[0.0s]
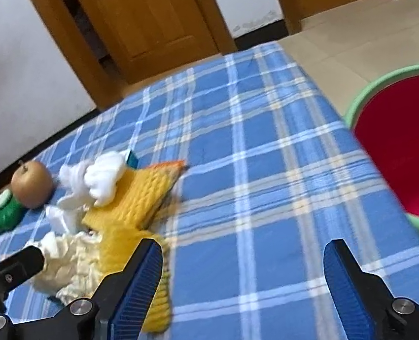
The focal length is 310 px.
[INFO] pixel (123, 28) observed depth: 2.03 metres.
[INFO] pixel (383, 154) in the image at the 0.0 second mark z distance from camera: 0.37 metres.
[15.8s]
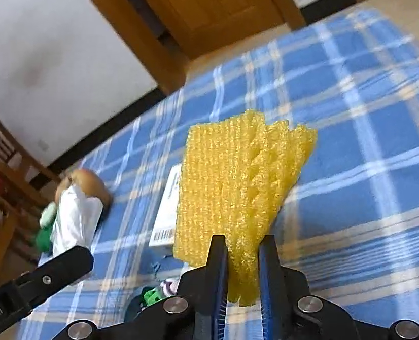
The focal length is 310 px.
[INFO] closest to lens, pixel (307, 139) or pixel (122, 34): Pixel (307, 139).
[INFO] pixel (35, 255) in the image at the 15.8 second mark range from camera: 1.78 metres.
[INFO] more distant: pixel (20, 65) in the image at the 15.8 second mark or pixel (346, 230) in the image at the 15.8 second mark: Pixel (20, 65) in the image at the 15.8 second mark.
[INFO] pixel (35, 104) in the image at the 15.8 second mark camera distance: 2.01 metres.
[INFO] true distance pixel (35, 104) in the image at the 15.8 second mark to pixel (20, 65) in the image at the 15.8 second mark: 0.32 metres.
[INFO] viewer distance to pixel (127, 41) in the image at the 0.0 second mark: 2.10 metres.
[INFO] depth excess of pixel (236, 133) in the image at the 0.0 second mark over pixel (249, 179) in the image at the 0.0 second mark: 0.06 metres.
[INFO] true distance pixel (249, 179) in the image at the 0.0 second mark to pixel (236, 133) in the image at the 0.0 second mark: 0.08 metres.
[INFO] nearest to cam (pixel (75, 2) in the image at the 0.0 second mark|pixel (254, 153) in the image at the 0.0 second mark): Pixel (254, 153) in the image at the 0.0 second mark.
